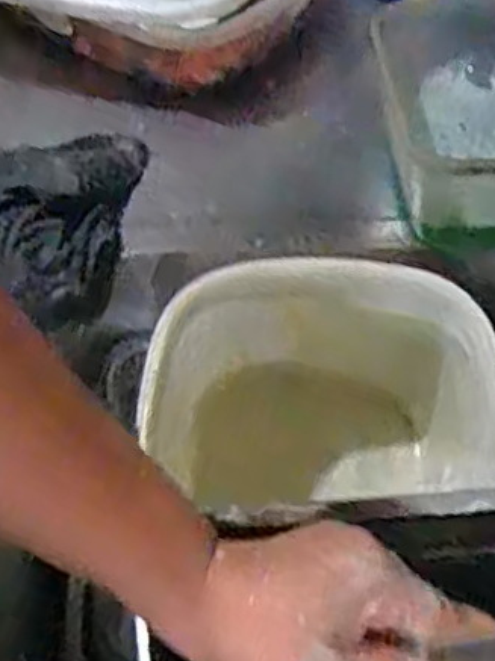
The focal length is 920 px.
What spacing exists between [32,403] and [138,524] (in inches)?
2.72

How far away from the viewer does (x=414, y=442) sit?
71.9 centimetres

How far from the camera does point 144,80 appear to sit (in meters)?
0.77

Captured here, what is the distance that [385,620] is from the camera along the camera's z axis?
15.77 inches

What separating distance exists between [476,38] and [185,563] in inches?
22.03

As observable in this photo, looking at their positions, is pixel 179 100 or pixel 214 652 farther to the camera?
pixel 179 100

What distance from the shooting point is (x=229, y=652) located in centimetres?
39.2

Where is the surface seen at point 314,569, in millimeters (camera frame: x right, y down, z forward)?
(28, 101, 391)

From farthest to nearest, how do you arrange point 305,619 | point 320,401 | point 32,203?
point 320,401 > point 32,203 > point 305,619

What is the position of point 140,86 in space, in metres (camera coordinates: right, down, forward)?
(-0.091, -0.205, 0.773)

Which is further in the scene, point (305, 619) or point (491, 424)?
point (491, 424)

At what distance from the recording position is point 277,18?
73.8cm

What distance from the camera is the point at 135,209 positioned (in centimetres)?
69.1

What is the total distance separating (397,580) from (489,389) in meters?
0.28

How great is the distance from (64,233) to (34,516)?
0.921 ft

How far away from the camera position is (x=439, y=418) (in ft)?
2.27

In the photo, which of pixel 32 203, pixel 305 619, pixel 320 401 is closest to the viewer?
pixel 305 619

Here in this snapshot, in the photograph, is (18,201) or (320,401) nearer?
(18,201)

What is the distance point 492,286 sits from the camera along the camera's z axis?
2.268 ft

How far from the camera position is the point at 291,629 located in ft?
1.27

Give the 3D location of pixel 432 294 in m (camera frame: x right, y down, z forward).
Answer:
(0.121, -0.024, 0.609)

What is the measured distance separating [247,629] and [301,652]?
2.4 centimetres

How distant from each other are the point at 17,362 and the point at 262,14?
439mm
